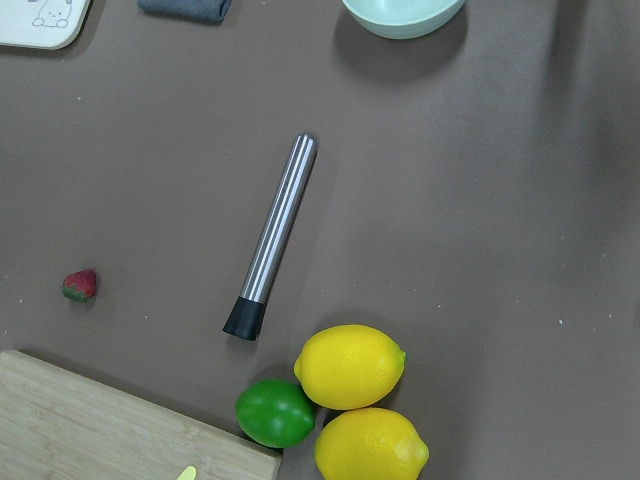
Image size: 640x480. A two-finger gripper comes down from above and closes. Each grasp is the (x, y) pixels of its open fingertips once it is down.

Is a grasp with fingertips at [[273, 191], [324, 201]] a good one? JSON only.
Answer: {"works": false, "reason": "off_balance"}

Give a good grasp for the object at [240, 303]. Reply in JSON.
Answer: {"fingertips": [[257, 229], [298, 240]]}

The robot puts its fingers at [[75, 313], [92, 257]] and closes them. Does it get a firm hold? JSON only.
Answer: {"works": true}

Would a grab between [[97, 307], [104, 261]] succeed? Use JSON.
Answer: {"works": false, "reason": "slips"}

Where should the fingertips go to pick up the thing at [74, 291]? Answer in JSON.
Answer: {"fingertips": [[73, 309], [103, 267]]}

